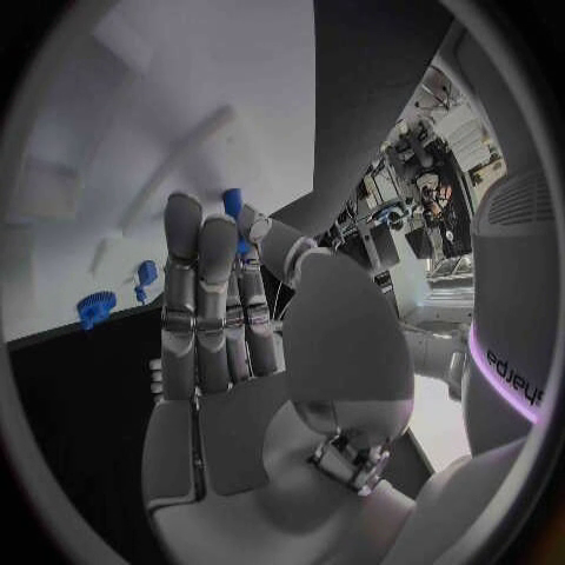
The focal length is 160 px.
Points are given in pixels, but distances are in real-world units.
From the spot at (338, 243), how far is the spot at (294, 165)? About 114.5 cm.
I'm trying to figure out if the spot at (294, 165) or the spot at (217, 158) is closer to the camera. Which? The spot at (217, 158).
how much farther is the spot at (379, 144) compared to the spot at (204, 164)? About 6.3 cm.
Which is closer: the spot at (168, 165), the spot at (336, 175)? The spot at (168, 165).
